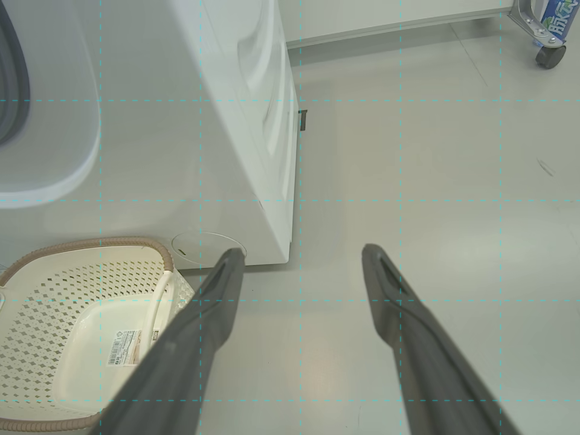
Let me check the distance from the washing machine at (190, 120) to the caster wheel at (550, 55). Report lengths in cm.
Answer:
about 83.5 centimetres
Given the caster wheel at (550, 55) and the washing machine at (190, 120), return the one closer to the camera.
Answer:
the washing machine
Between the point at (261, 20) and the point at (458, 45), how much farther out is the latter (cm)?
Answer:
about 39.8 centimetres
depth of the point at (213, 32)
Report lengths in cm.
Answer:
about 23.8 centimetres
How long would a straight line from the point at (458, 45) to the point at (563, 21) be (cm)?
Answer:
about 23.4 centimetres
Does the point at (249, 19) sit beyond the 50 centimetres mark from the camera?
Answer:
nope
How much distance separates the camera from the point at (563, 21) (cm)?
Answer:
about 65.0 centimetres
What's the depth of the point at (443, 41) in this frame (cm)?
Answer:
about 80.2 centimetres
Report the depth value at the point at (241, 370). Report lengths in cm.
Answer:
about 41.9 centimetres
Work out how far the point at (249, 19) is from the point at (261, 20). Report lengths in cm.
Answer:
about 5.5 centimetres
